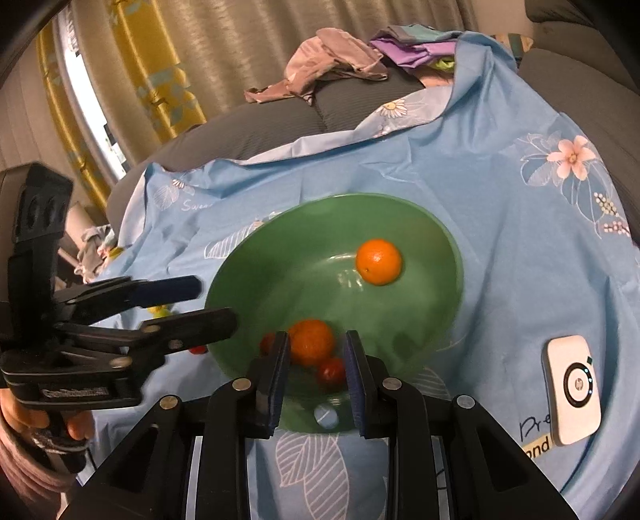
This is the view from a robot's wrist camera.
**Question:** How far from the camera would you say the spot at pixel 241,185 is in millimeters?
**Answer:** 555

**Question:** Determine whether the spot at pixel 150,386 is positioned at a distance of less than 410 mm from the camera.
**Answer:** yes

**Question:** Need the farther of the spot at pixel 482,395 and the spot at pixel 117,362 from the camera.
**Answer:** spot at pixel 482,395

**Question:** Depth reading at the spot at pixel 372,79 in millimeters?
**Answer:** 438

